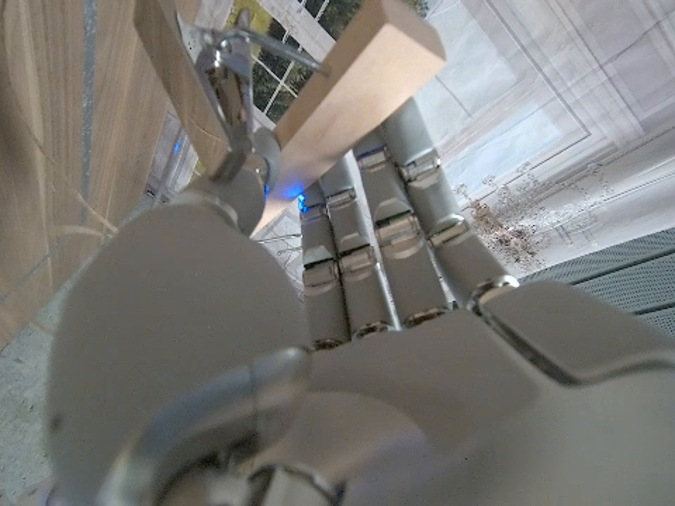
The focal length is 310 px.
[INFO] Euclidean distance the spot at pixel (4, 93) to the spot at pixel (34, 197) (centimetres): 18.9
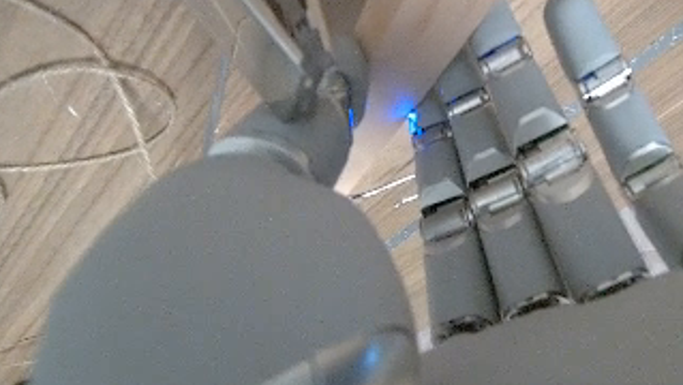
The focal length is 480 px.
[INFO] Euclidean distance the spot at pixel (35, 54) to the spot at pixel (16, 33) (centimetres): 0.9
